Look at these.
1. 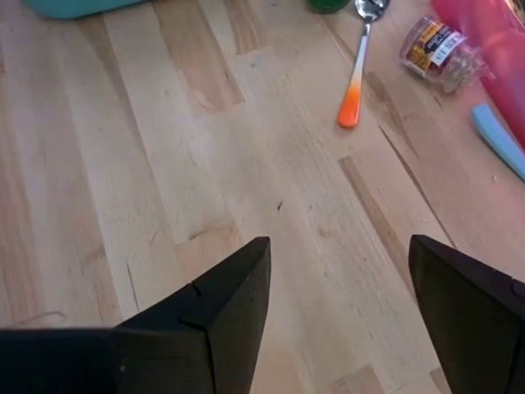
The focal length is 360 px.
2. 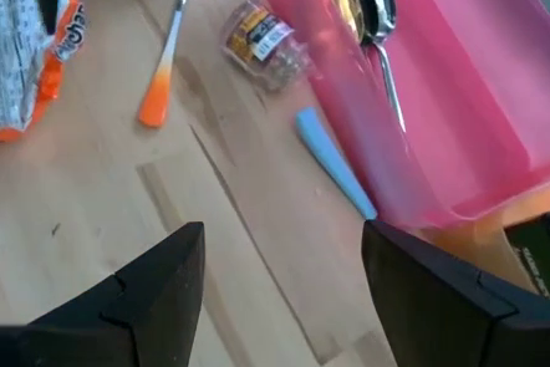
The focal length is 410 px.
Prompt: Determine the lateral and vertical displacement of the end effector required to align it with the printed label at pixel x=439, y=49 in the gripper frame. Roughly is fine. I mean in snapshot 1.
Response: Go 83 millimeters right and 64 millimeters up.

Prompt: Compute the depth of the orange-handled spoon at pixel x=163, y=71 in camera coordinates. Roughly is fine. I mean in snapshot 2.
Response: 273 millimeters from the camera.

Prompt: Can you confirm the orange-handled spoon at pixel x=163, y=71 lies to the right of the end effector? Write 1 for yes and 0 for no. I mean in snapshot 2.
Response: 0

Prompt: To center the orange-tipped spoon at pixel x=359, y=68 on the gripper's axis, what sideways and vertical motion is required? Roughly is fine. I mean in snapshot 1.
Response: Shift 27 millimeters right and 50 millimeters up.

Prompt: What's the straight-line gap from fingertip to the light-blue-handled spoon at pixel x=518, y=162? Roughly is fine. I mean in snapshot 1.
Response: Estimated at 213 millimeters.

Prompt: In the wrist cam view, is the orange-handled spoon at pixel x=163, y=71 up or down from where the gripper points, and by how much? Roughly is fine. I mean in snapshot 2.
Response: Around 24 millimeters up, I think.

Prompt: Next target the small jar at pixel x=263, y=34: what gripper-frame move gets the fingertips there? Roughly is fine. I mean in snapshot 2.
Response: 6 millimeters left, 48 millimeters up and 180 millimeters forward to get there.

